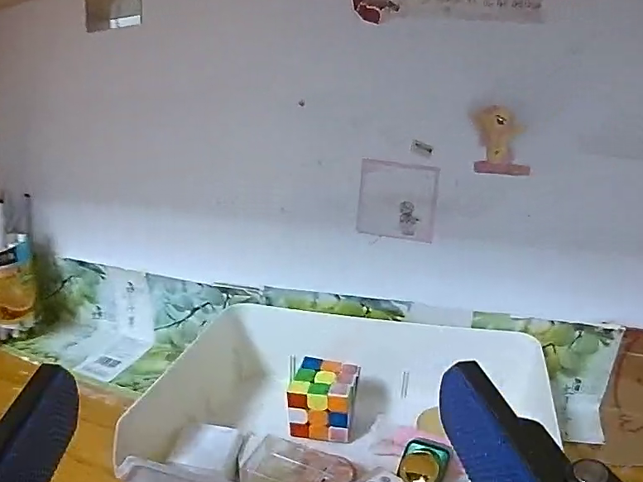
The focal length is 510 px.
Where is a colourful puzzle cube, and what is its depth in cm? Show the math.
Location: (319, 396)
Edges: (286, 394), (353, 404)
Span in pixels = √((353 − 286)² + (404 − 394)²) = 68 px
Actual span ≈ 5.9 cm
Depth = focal length × actual span / span in pixels = 510 × 5.9 / 68 = 44.2 cm
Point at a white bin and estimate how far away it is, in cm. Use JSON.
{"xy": [232, 374], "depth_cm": 52.0}
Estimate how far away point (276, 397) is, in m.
0.51
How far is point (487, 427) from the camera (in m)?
0.09
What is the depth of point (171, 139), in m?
0.53
